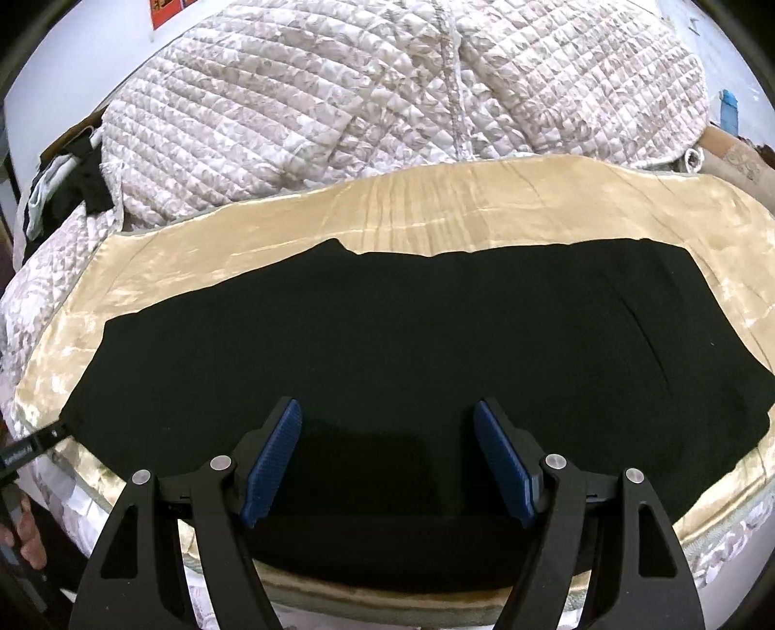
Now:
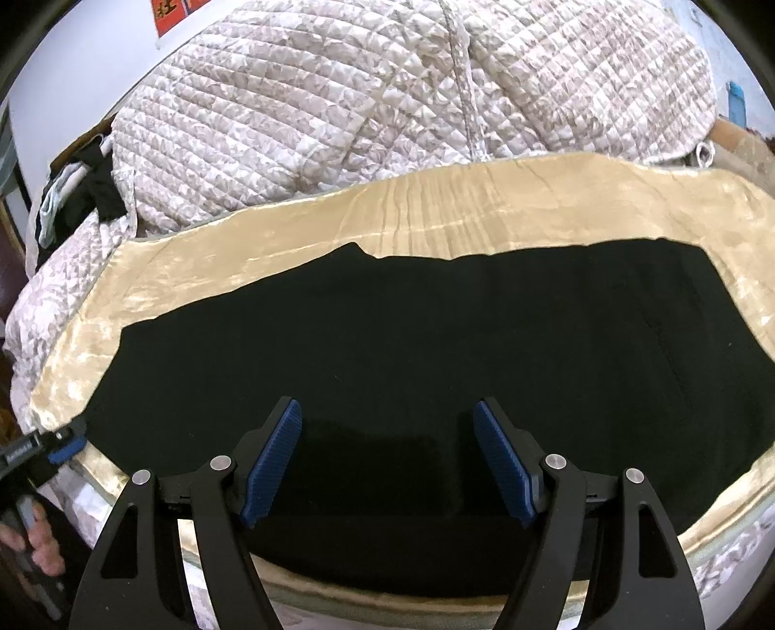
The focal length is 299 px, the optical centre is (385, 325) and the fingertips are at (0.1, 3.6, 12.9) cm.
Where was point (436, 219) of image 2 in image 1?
[418, 217]
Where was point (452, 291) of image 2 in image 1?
[429, 287]
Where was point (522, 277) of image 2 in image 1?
[504, 275]
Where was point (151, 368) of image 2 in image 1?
[133, 361]
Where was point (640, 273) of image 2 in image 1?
[623, 272]
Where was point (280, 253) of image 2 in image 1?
[262, 248]
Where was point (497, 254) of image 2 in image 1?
[477, 252]
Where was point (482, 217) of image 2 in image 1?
[464, 216]
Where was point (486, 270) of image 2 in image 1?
[467, 267]
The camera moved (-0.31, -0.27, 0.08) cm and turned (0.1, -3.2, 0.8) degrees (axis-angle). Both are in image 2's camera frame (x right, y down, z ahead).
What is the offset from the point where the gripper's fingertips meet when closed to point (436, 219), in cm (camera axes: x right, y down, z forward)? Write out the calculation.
In image 1: (418, 217)
Lens distortion: small
Corrected for the turn = (418, 217) rotated by (-0.1, 3.2, -0.8) degrees = (433, 216)
Disparity in x = 433 - 436 = -3 px, too small to triangulate
Depth: about 27.9 cm
Right of the camera: about 5.0 cm
Down from the camera: about -10.4 cm
From the fingertips = (right, down, depth) - fingertips = (5.0, -10.4, 27.9) - (0.1, 3.6, 12.9) = (4.9, -14.0, 15.0) cm
Between the fingers? no
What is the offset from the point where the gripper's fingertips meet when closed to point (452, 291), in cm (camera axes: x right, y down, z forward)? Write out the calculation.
In image 1: (429, 287)
Lens distortion: small
Corrected for the turn = (429, 287) rotated by (-0.1, 3.2, -0.8) degrees = (446, 286)
Disparity in x = 446 - 452 = -6 px, too small to triangulate
Depth: about 18.2 cm
Right of the camera = (x - centre x) * depth / focal length = (452 - 385) * 18.2 / 299 = 4.1 cm
Down from the camera = (y - centre y) * depth / focal length = (291 - 325) * 18.2 / 299 = -2.1 cm
From the fingertips = (right, down, depth) - fingertips = (4.1, -2.1, 18.2) - (0.1, 3.6, 12.9) = (4.0, -5.7, 5.3) cm
Between the fingers? no
